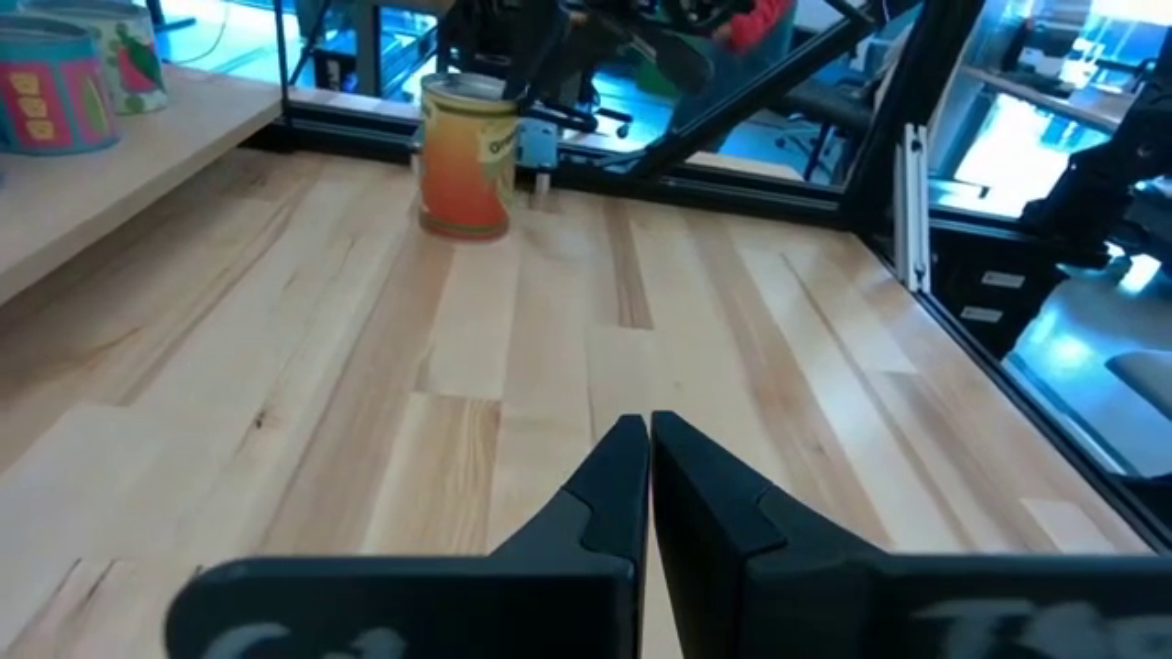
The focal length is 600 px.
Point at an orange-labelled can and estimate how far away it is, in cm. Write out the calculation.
Pixel: (469, 119)
Endpoints: (464, 238), (472, 74)
Apparent size = √((472 − 464)² + (238 − 74)²) = 164 px
True size ≈ 11.2 cm
Depth = focal length × true size ÷ apparent size = 600 × 11.2 ÷ 164 = 41.0 cm
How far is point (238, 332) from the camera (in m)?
0.300
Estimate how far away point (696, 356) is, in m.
0.356
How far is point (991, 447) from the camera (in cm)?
33.2
